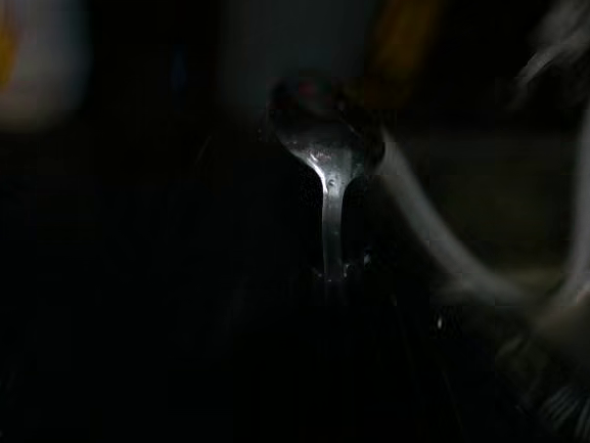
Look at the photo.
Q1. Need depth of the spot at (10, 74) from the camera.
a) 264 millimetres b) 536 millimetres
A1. a

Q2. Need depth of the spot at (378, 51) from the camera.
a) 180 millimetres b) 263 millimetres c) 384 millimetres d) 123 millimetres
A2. c

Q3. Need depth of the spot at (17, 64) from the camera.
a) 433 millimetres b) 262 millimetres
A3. b

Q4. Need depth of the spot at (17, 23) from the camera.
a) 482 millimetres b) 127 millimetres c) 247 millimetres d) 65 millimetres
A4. c

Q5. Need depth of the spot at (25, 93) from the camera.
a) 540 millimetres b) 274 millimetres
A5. b

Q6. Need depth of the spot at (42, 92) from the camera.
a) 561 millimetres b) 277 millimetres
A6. b

